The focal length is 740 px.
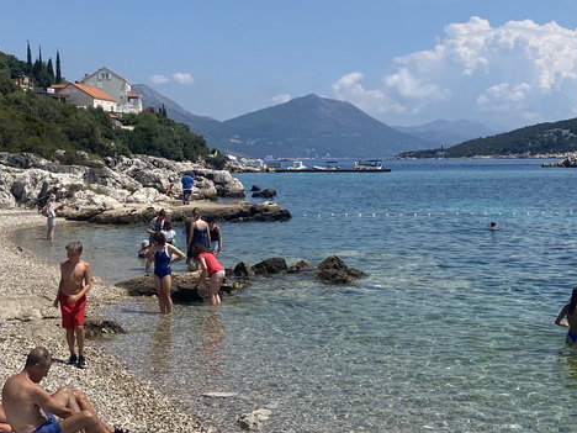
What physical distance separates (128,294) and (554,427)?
39.6ft

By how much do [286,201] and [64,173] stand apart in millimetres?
22952

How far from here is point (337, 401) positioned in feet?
36.3

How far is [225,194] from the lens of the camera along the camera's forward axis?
234 ft

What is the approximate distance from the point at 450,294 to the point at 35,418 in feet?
47.1

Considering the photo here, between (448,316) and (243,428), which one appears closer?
(243,428)

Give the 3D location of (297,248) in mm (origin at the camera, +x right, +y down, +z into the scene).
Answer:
(339, 1362, 31666)

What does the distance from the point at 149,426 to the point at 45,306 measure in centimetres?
752

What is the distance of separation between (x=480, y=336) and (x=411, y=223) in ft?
93.6

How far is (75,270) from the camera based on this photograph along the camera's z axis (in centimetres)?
1133

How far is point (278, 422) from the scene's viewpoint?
33.3 feet

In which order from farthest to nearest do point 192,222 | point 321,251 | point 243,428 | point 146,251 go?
point 321,251 → point 146,251 → point 192,222 → point 243,428

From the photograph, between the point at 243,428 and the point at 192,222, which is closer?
the point at 243,428

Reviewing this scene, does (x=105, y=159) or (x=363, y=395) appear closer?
(x=363, y=395)

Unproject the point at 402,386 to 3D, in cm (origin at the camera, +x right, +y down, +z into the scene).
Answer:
(177, 268, 1186)

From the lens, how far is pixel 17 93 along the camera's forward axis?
68.4 m

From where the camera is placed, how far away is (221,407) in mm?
10750

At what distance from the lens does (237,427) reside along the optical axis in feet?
32.5

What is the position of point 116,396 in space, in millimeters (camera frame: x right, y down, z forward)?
(-2550, 2654, 10784)

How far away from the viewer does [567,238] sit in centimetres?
3593

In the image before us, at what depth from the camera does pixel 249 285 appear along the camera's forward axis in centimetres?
2128

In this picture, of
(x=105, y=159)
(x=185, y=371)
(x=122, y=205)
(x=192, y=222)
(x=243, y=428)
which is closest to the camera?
(x=243, y=428)

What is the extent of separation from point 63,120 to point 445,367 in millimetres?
59880
